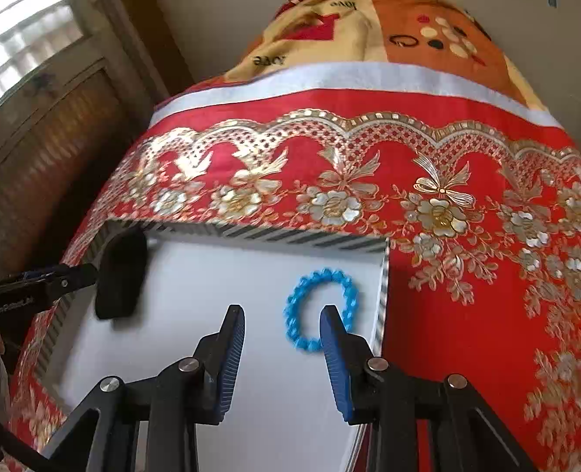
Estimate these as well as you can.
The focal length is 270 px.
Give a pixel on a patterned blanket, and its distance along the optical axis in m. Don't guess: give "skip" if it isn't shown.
(406, 33), 0.327 m
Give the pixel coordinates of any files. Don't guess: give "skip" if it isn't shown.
skip
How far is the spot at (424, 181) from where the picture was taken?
0.257 m
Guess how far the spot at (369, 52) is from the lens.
0.308 m
